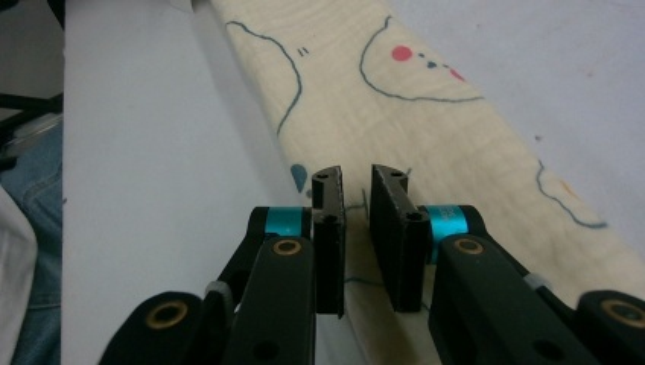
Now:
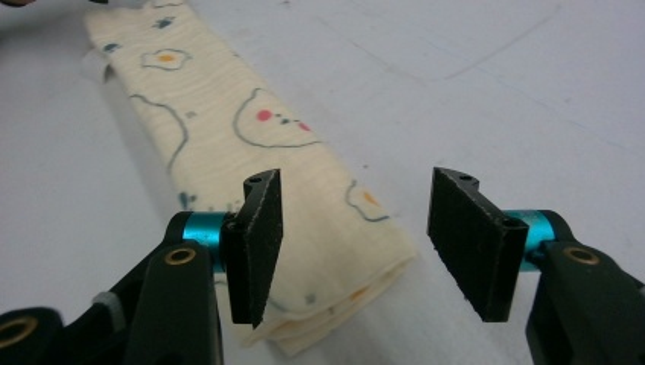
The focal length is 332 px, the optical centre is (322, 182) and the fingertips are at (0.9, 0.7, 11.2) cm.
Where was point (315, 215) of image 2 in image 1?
[486, 203]
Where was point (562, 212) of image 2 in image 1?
out of view
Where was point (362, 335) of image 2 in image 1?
out of view
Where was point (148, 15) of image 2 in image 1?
out of view
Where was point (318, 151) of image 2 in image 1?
[484, 111]
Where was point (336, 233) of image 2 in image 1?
[524, 233]
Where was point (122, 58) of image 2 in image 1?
out of view
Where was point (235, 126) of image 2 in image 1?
[362, 69]
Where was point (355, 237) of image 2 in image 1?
[558, 244]
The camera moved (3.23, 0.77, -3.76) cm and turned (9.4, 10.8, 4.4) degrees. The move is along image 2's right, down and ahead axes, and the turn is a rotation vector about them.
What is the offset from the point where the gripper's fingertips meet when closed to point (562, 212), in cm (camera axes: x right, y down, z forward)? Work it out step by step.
In image 1: out of view, so can't triangulate
Estimated depth ≈ 14.3 cm
Right of the camera ≈ 10.5 cm
Down from the camera ≈ 1.3 cm
Offset = (right, down, depth) - fingertips = (10.5, 1.3, 14.3) - (0.9, 0.7, 11.2) = (9.6, 0.6, 3.1) cm
Between the fingers? no
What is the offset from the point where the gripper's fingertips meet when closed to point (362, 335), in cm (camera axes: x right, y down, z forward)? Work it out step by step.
In image 1: out of view, so can't triangulate
Estimated depth ≈ 12.5 cm
Right of the camera = (x - centre x) × depth / focal length = (362 - 322) × 12.5 / 332 = 1.5 cm
Down from the camera = (y - centre y) × depth / focal length = (335 - 182) × 12.5 / 332 = 5.8 cm
Offset = (right, down, depth) - fingertips = (1.5, 5.8, 12.5) - (0.9, 0.7, 11.2) = (0.6, 5.1, 1.3) cm
Between the fingers? no
